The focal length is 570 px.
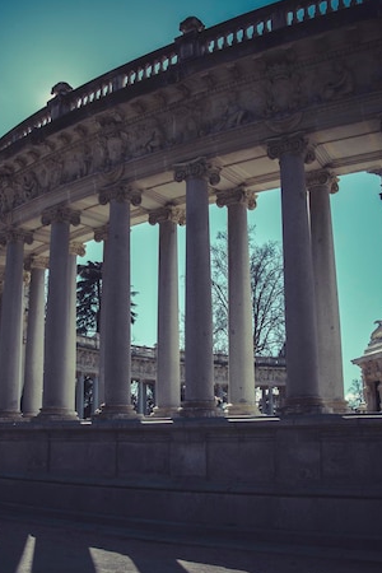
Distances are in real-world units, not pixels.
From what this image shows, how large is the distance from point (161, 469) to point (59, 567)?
7.04 m

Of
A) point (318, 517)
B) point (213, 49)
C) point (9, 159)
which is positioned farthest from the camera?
point (9, 159)

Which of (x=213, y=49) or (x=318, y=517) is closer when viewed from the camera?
(x=318, y=517)

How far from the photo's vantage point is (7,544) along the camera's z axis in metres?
15.3

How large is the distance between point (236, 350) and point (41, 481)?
9.36m

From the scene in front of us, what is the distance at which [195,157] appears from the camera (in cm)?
2269

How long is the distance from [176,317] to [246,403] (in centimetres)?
541

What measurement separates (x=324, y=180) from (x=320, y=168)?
0.49m

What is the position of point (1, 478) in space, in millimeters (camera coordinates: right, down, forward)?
(-8054, 8164, 23864)

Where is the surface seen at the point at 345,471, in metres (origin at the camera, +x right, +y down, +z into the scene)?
(4.39, 5.27, 16.36)

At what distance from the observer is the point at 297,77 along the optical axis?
21061mm

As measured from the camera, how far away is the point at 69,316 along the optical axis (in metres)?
27.5

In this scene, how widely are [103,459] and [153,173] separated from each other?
1151cm

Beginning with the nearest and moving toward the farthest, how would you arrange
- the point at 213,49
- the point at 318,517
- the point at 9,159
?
1. the point at 318,517
2. the point at 213,49
3. the point at 9,159

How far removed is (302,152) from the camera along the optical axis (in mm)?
20702

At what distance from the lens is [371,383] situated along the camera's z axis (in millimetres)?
27326

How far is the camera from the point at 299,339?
1876cm

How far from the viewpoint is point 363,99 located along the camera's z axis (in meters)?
19.9

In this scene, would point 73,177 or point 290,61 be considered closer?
point 290,61

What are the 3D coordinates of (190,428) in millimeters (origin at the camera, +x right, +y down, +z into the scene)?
(-24, 4717, 18923)

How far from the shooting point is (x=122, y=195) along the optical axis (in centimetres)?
2439

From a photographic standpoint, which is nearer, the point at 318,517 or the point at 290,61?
the point at 318,517

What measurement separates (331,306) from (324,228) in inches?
128
